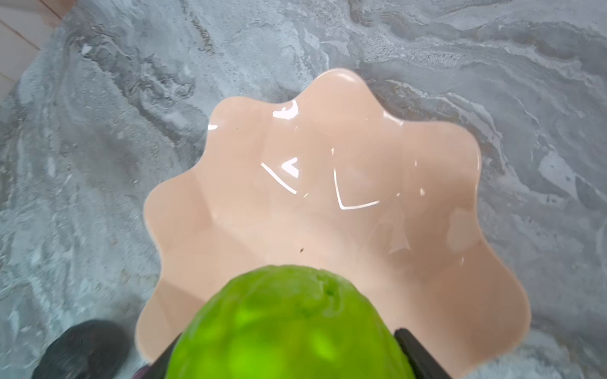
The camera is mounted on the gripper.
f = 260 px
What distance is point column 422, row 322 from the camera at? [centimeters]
17.4 cm
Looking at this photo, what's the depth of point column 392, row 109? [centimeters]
25.6 cm
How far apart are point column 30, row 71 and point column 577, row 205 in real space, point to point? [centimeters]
70.1 cm
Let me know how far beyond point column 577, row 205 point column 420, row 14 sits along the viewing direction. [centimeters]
7.2 cm
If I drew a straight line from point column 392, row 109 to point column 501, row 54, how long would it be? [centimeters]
10.5 cm
